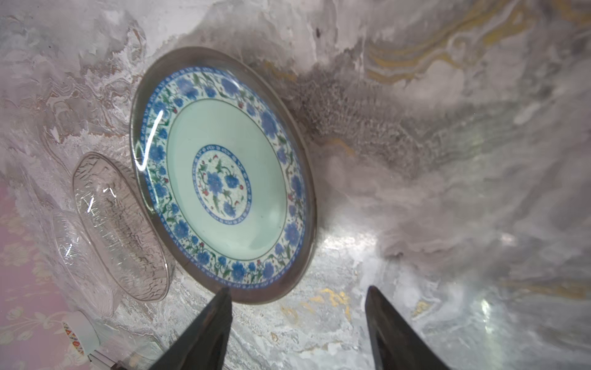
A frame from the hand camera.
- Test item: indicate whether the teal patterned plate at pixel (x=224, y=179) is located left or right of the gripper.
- Left for the teal patterned plate at pixel (x=224, y=179).
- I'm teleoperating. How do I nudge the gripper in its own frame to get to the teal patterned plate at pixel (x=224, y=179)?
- It's 5.0 cm to the left, 2.6 cm up and 6.5 cm forward.
